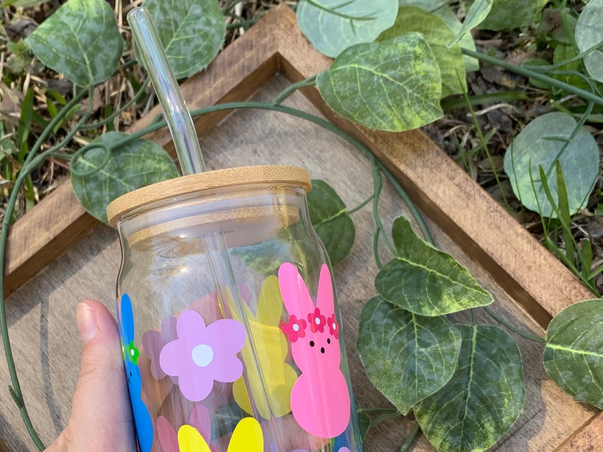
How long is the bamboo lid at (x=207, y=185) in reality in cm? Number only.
6.3
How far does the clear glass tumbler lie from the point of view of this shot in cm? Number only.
35.9
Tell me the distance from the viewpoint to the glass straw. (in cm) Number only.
36.4
